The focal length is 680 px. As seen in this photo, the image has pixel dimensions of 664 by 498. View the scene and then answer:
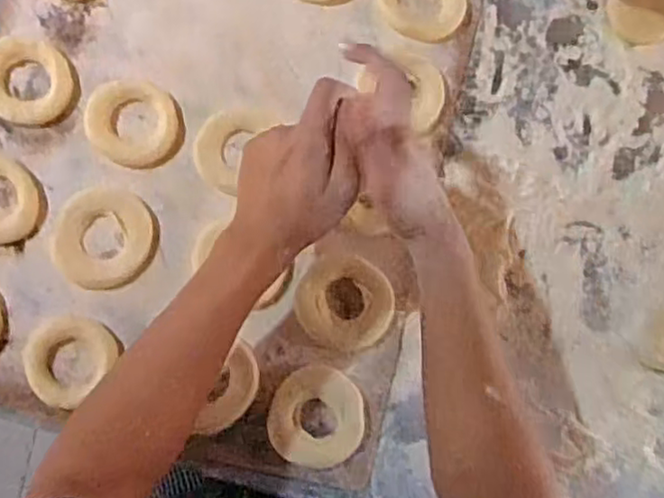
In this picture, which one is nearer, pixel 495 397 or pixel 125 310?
pixel 495 397

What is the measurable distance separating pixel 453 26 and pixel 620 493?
1.523 ft

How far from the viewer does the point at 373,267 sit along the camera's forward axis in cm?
61.8

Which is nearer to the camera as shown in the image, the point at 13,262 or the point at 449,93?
the point at 13,262

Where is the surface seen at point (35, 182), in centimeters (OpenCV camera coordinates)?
(-26.2, -5.9, 58.3)

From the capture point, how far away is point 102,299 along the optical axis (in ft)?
1.916

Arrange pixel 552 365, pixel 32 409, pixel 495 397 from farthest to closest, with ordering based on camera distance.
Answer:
pixel 552 365 → pixel 32 409 → pixel 495 397

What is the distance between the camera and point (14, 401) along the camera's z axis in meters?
0.571

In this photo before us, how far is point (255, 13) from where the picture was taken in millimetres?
638

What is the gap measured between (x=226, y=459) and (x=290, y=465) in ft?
0.184

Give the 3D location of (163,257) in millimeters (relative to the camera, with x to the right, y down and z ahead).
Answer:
(-151, 8, 600)

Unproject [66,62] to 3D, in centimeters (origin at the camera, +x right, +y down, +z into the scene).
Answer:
(-23.9, -16.8, 59.6)

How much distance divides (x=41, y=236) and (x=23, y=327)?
0.080 metres

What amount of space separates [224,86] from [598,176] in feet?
1.218

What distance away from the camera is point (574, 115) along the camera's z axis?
0.678m

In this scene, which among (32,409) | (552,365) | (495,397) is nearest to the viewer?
(495,397)

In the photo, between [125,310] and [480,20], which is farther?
[480,20]

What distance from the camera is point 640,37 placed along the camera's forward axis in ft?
2.269

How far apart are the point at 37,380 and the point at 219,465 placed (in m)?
0.172

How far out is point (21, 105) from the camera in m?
0.586

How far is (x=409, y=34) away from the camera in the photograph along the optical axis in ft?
2.135

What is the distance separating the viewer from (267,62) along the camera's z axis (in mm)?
635

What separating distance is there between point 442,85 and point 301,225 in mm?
261
